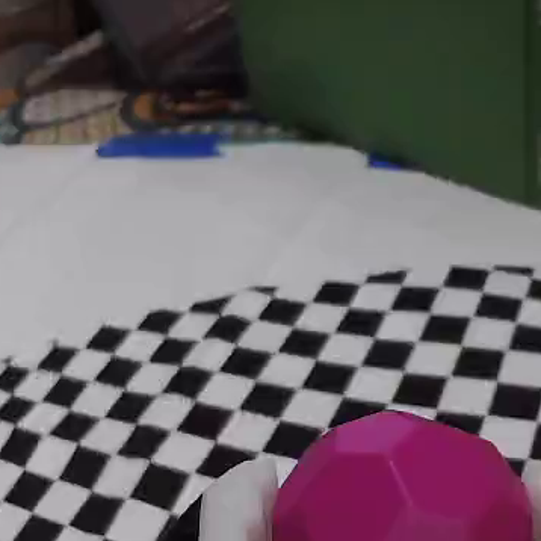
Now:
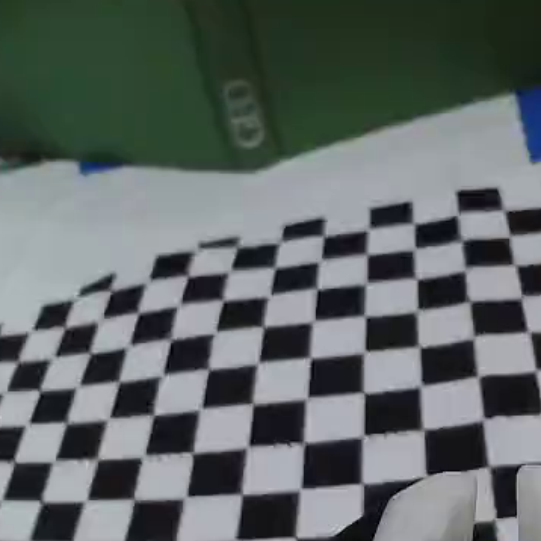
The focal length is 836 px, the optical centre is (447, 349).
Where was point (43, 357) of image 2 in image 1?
[321, 329]
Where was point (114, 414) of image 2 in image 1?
[395, 400]
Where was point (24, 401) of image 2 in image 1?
[297, 365]
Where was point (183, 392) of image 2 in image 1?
[470, 396]
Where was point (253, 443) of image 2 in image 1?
[532, 457]
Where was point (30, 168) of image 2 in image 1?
[311, 145]
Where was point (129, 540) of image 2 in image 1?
hidden
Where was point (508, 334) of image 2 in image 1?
out of view
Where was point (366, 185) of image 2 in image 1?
out of view
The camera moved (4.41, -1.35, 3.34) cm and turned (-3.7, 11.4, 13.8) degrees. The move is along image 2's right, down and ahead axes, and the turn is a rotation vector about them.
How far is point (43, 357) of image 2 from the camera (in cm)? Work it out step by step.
Same point in image 1: (321, 329)
Lens distortion: too large to triangulate
Depth by eye ~ 32.4 cm
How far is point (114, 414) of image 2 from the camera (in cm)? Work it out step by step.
Same point in image 1: (395, 400)
Lens distortion: too large to triangulate
Depth by eye ~ 29.4 cm
